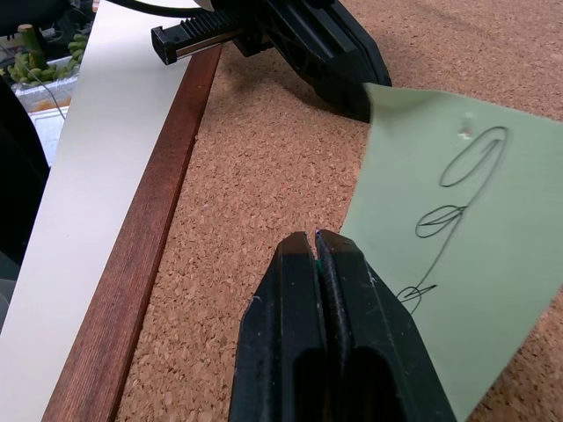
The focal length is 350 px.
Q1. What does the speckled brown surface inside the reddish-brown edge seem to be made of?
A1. Cork

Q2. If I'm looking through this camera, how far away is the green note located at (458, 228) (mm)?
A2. Approx. 101 millimeters.

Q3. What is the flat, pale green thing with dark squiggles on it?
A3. It is a piece of paper with scribbles drawn on it.

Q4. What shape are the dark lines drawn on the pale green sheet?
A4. Loopy, curling scribbles

